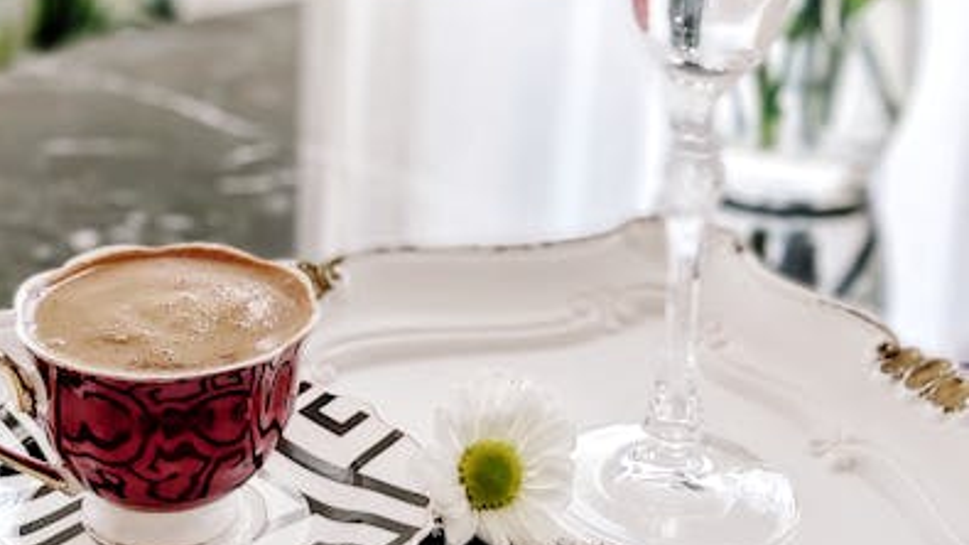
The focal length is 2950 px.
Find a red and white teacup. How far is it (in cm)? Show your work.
Location: (153, 384)
Edges: (6, 462), (310, 290)
Apparent size = sqrt((310 - 6)^2 + (462 - 290)^2) = 349 px
Physical size: about 7.2 cm
Distance = focal length * physical size / apparent size = 2950 * 7.2 / 349 = 60.9 cm
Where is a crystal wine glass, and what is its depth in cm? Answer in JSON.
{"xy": [705, 38], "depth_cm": 67.7}
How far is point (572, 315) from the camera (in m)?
0.742
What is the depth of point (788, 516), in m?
0.649
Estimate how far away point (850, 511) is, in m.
0.652
